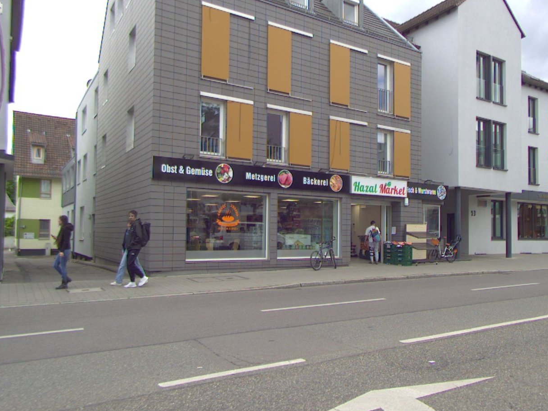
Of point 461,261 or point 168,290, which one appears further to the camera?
point 461,261

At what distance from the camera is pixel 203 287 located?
10.7 metres

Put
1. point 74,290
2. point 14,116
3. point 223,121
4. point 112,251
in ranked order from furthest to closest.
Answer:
point 14,116 → point 112,251 → point 223,121 → point 74,290

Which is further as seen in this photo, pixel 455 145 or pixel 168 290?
pixel 455 145

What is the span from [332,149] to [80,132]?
16677mm

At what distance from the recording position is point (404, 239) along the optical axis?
17.8 m

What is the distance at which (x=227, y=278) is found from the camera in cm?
1229

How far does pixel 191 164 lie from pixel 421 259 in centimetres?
1123

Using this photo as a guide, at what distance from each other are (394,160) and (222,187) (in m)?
7.93

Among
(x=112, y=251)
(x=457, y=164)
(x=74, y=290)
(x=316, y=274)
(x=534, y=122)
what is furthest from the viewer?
(x=534, y=122)

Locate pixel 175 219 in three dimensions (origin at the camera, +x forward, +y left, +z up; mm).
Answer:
(13599, 3016, -420)

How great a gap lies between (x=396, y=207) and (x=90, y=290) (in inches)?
502

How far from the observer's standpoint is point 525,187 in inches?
1046

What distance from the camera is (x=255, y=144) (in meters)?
15.1

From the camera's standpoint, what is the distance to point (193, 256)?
1401 centimetres

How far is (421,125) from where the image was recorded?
2248 centimetres

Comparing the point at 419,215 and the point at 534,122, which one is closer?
the point at 419,215

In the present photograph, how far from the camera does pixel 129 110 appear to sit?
16.2m

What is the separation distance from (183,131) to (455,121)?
1339cm

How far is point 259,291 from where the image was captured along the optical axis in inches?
402

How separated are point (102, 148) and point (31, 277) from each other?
931 centimetres

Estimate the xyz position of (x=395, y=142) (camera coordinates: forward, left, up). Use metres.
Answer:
(18.47, -5.08, 2.54)

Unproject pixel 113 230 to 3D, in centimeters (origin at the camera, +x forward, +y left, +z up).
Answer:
(1728, 621, -93)
